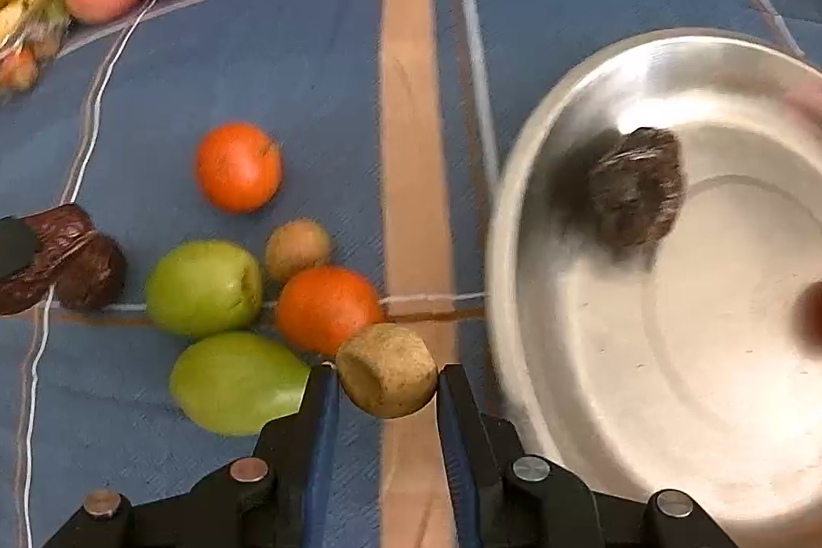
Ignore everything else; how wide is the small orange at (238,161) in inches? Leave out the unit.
1.4

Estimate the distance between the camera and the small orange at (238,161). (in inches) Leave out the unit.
7.2

